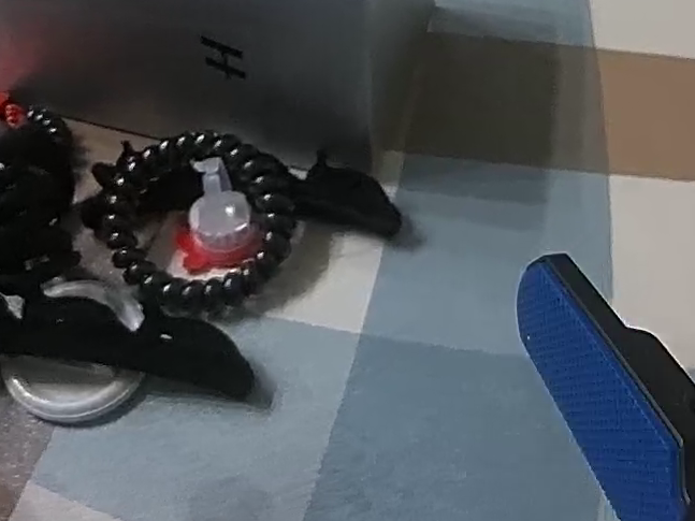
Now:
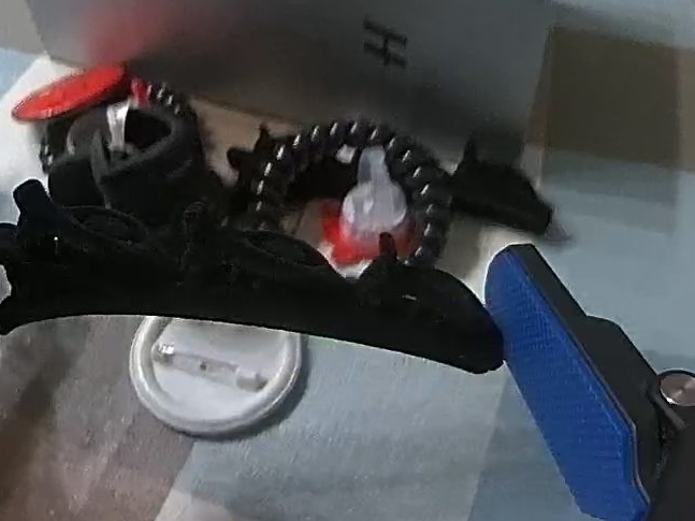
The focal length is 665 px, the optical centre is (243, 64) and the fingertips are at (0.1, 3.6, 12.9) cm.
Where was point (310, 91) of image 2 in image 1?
[175, 108]
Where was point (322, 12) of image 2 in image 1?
[171, 31]
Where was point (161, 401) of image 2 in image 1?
[27, 392]
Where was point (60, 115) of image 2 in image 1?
out of view
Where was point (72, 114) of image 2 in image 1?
out of view
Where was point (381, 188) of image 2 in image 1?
[221, 197]
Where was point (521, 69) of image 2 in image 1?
[355, 75]
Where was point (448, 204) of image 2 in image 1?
[291, 211]
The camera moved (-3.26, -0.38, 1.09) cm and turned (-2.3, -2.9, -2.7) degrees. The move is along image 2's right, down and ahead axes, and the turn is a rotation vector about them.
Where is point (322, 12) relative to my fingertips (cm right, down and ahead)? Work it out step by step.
In image 1: (171, 31)
Lens distortion: small
With the camera's turn undone = (171, 31) rotated by (2.3, 2.9, 2.7) degrees = (207, 2)
Disparity in x = 207 - 322 = -115 px
Pixels from centre = 207 - 243 = -36 px
Depth = (focal length * move right - pixels from centre * move ahead) / disparity = (665 * (-3.26) - (-36) * 1.09) / (-115) = (-2167.9 - (-39.24)) / (-115) = -2128.66 / (-115) = 18.5 cm
Right of the camera = (x - centre x) * depth / focal length = (322 - 243) * 18.5 / 665 = 2.2 cm
Down from the camera = (y - centre y) * depth / focal length = (12 - 64) * 18.5 / 665 = -1.4 cm
Offset = (right, down, depth) - fingertips = (2.2, -1.4, 18.5) - (0.1, 3.6, 12.9) = (2.1, -5.0, 5.6) cm
Between the fingers? no
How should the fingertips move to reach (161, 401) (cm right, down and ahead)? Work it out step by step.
In image 1: (27, 392)
Lens distortion: too large to triangulate
Depth by eye ~ 14.2 cm
Right of the camera ~ -1.9 cm
Down from the camera ~ 8.0 cm
Offset = (right, down, depth) - fingertips = (-1.9, 8.0, 14.2) - (0.1, 3.6, 12.9) = (-2.0, 4.4, 1.3) cm
Between the fingers? no
